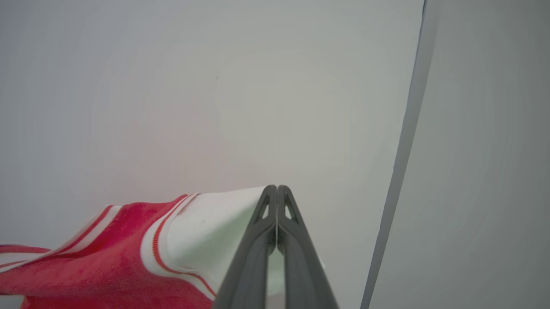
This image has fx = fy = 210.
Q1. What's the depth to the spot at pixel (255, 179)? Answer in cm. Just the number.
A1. 31.9

